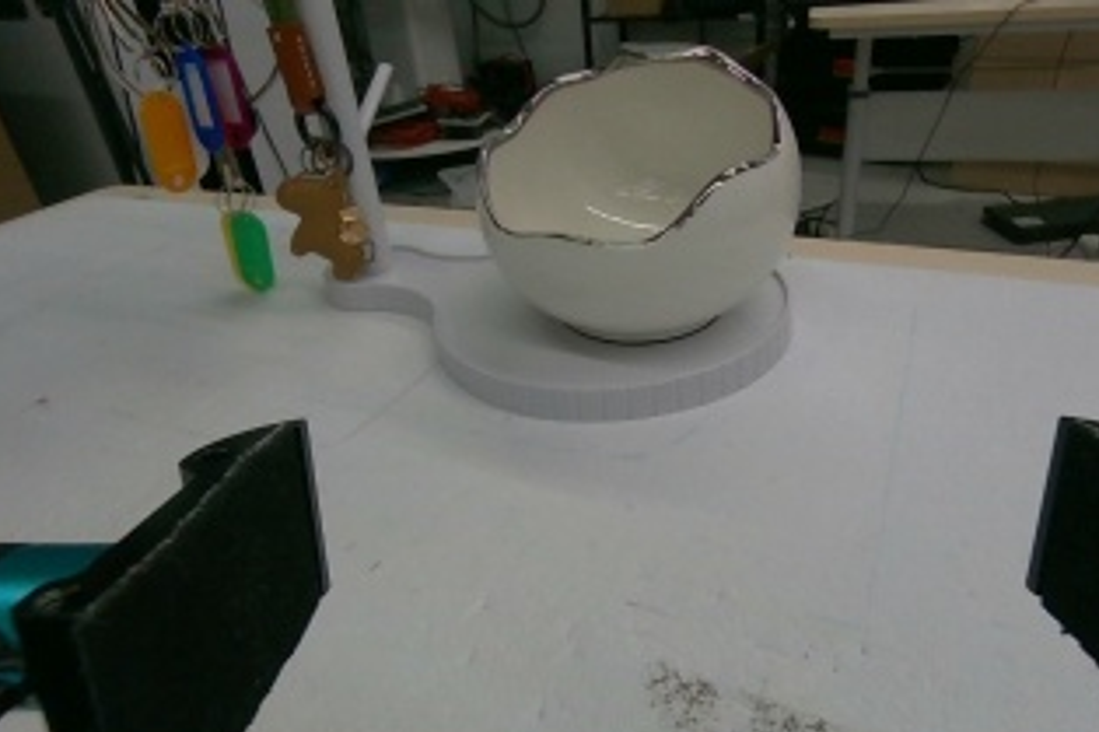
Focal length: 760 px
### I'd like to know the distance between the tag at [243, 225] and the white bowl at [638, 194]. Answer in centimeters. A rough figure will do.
Just about 22 centimeters.

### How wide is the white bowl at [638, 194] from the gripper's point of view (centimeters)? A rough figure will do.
The white bowl at [638, 194]: about 12 centimeters.

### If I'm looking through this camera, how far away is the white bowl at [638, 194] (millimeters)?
It's 363 millimeters away.

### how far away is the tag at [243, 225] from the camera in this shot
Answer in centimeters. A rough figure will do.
Looks like 41 centimeters.

